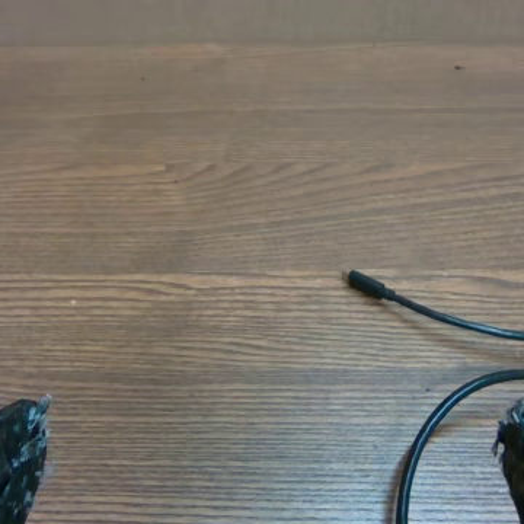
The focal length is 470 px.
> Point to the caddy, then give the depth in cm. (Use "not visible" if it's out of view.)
not visible
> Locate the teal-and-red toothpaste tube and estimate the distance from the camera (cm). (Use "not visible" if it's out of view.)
not visible
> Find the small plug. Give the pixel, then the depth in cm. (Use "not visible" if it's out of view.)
(366, 284), 29.0cm
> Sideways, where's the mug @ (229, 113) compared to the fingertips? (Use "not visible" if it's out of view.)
not visible
